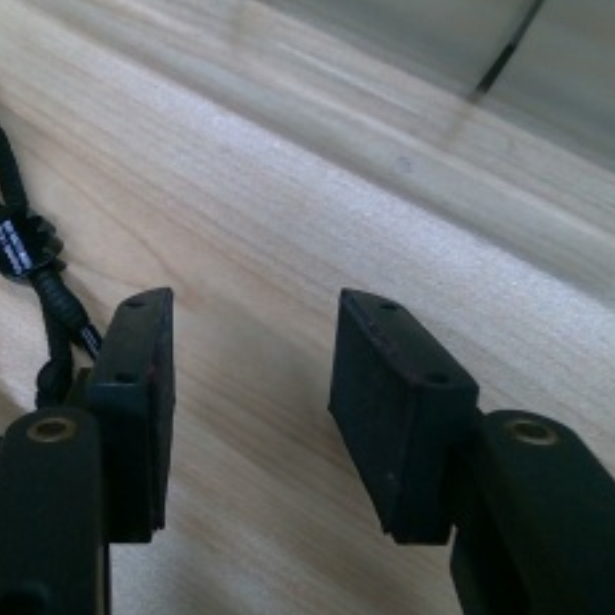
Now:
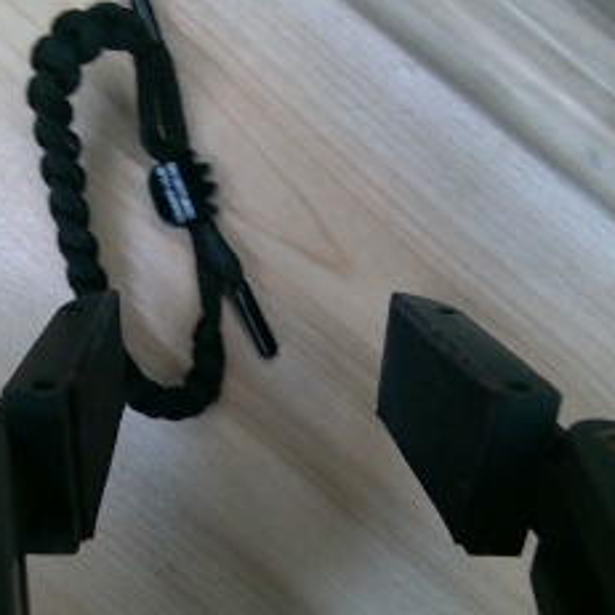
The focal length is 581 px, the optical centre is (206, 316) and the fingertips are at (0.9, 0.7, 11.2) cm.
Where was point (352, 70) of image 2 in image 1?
[171, 123]
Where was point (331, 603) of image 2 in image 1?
out of view
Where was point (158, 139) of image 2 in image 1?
out of view
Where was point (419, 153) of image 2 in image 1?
[243, 183]
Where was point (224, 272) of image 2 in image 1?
[66, 317]
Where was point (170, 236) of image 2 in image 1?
[20, 296]
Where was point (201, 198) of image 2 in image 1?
[38, 249]
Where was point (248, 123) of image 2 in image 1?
[84, 183]
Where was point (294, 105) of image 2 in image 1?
[123, 160]
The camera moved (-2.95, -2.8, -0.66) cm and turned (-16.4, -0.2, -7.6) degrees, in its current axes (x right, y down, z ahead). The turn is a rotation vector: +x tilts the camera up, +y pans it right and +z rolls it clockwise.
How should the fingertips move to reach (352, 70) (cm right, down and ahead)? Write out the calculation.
Same point in image 1: (171, 123)
Lens distortion: small
Corrected for the turn = (171, 123) rotated by (16.4, 0.2, 7.6) degrees = (210, -90)
Shift in y = -90 - 70 = -160 px
Pixels from centre = -90 - 316 = -406 px
Depth = (focal length × move down - pixels from centre × move ahead) / shift = (581 × (-2.8) - (-406) × (-0.66)) / (-160) = (-1626.8 - 267.96) / (-160) = -1894.76 / (-160) = 11.8 cm
Right of the camera = (x - centre x) × depth / focal length = (352 - 206) × 11.8 / 581 = 3.0 cm
Down from the camera = (y - centre y) × depth / focal length = (70 - 316) × 11.8 / 581 = -5.0 cm
Offset = (right, down, depth) - fingertips = (3.0, -5.0, 11.8) - (0.9, 0.7, 11.2) = (2.1, -5.7, 0.6) cm
Between the fingers? no
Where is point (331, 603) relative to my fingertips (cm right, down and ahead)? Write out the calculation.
Same point in image 1: out of view, so can't triangulate
Depth ≈ 13.5 cm
Right of the camera = (x - centre x) × depth / focal length = (331 - 206) × 13.5 / 581 = 2.9 cm
Down from the camera = (y - centre y) × depth / focal length = (603 - 316) × 13.5 / 581 = 6.7 cm
Offset = (right, down, depth) - fingertips = (2.9, 6.7, 13.5) - (0.9, 0.7, 11.2) = (2.0, 6.0, 2.3) cm
Between the fingers? no
